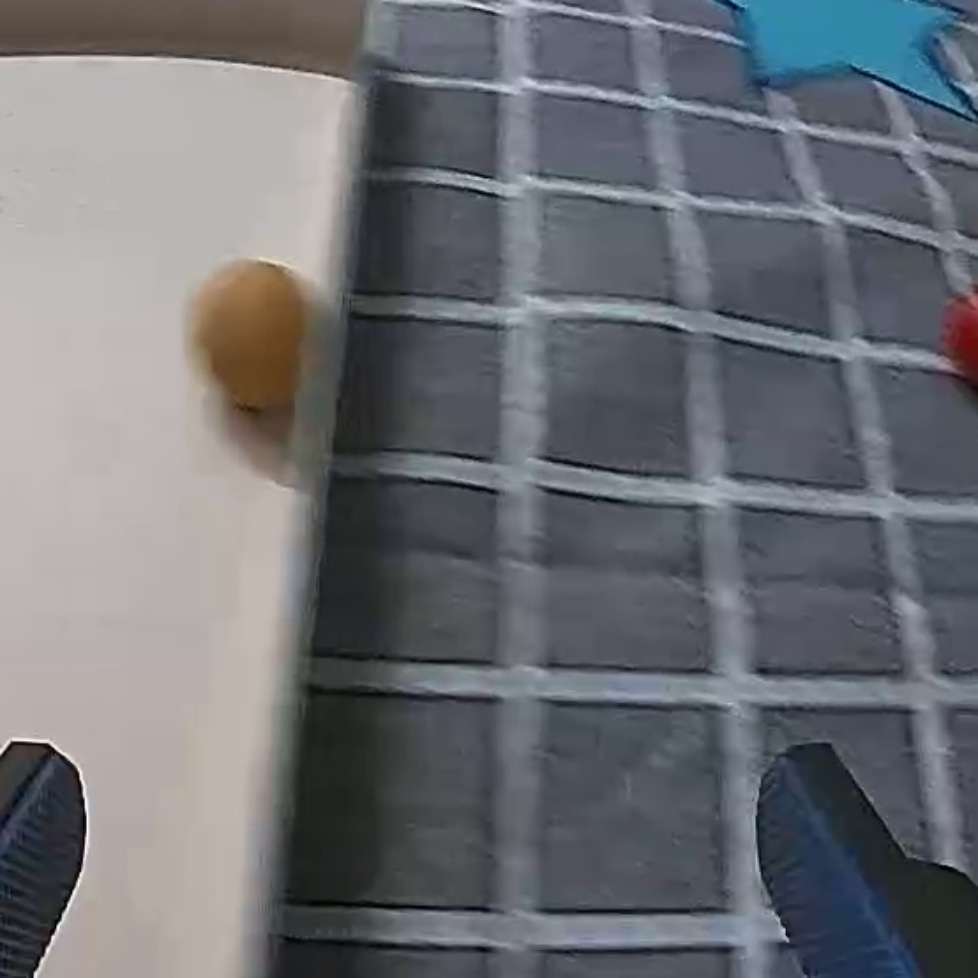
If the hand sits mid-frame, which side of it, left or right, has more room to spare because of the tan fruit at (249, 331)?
Right

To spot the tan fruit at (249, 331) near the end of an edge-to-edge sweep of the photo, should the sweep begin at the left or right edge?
Right

